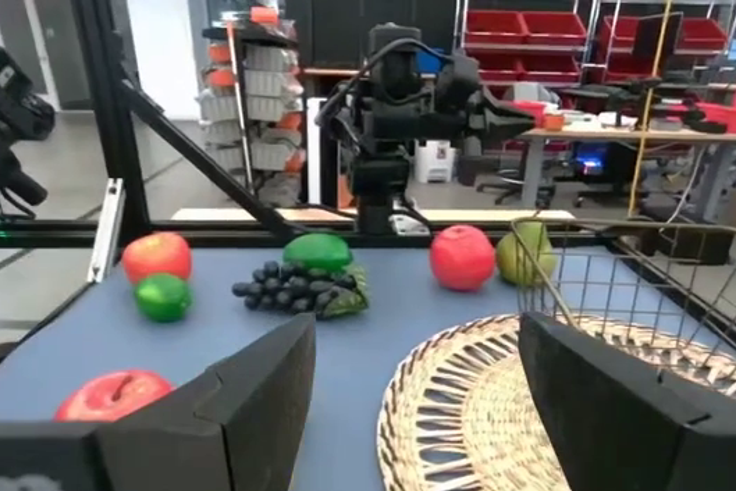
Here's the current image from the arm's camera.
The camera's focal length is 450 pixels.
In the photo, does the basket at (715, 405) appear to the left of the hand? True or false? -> False
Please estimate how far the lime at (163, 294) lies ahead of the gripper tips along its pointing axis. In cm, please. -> The axial distance from the jaws to the lime at (163, 294) is 32.1 centimetres.
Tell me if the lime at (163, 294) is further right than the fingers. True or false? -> False
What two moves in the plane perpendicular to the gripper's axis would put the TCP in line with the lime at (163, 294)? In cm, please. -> In the end effector's frame, pointing the fingers straight at the lime at (163, 294) calls for a shift of 22.7 centimetres to the left and 14.8 centimetres down.
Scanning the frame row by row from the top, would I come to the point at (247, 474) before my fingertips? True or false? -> False.
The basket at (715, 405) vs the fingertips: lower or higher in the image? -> In the image, the basket at (715, 405) appears lower than the fingertips.
